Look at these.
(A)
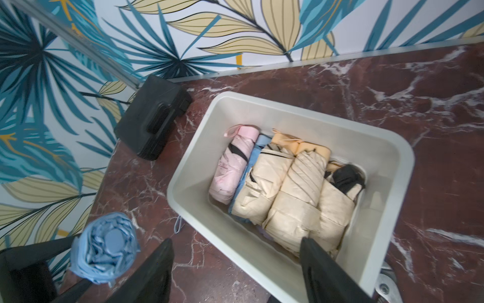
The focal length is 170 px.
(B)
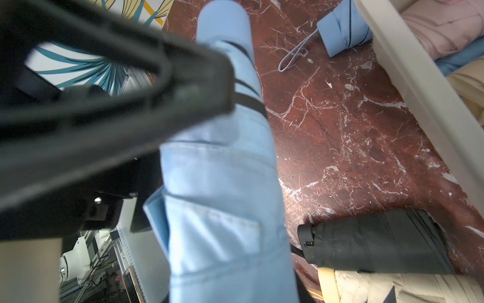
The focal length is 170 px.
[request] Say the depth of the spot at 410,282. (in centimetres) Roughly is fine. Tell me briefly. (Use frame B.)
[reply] 21 cm, roughly.
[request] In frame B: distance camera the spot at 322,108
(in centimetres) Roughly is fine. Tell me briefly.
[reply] The camera is 28 cm from the spot at 322,108.
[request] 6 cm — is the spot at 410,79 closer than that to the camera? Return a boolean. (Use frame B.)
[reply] false
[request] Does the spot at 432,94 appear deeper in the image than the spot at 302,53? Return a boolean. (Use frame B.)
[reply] false
